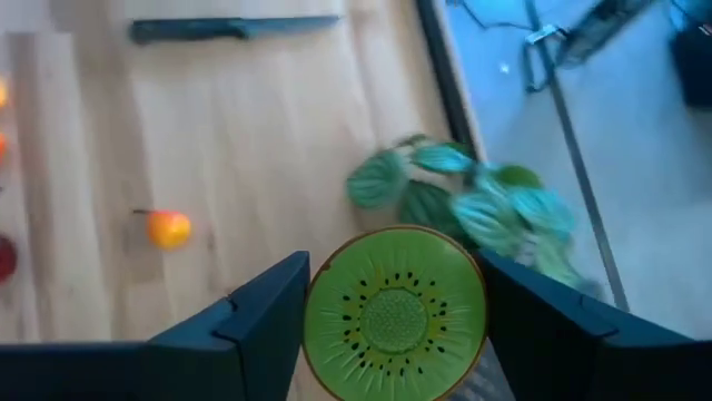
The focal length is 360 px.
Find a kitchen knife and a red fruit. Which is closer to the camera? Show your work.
Kitchen knife: pixel (191, 29), depth: about 34.1 cm
Red fruit: pixel (8, 255), depth: about 25.3 cm
Comparison: 25.3 < 34.1
Answer: red fruit
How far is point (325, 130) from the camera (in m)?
0.376
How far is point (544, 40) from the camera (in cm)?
176.6
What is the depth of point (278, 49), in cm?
37.5
